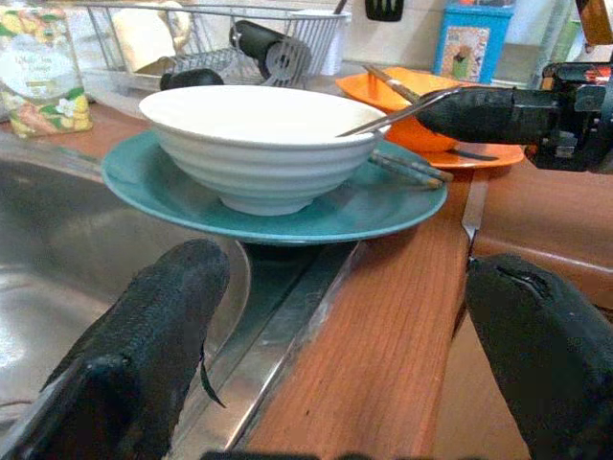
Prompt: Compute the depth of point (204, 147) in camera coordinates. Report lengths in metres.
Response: 0.197 metres

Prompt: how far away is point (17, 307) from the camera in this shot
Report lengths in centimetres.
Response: 39.5 centimetres

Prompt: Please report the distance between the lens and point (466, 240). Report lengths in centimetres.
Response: 27.7 centimetres

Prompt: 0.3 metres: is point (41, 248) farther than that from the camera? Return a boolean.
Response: True

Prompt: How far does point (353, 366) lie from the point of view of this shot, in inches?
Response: 6.7 inches

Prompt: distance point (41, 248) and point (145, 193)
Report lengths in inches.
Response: 9.7 inches

